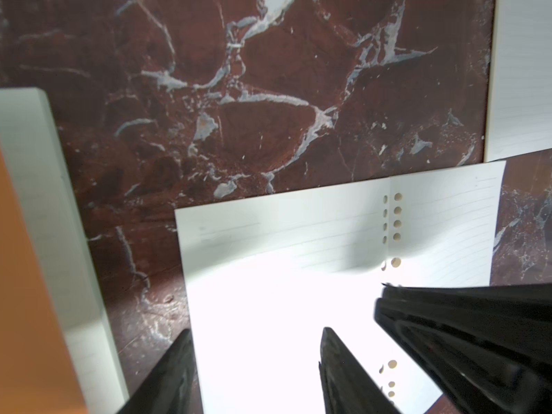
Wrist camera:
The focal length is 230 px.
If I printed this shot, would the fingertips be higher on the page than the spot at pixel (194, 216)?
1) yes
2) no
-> 2
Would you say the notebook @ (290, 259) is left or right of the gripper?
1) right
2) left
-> 1
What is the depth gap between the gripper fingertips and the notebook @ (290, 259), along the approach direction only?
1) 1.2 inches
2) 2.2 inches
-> 2
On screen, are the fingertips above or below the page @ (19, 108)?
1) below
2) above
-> 1
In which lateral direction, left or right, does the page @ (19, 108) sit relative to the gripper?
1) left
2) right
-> 1
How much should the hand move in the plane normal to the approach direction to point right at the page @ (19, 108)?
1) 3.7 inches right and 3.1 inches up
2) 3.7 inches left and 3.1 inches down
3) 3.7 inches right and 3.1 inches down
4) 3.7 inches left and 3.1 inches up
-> 4
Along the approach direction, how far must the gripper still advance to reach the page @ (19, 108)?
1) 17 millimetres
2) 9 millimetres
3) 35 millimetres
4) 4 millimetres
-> 3
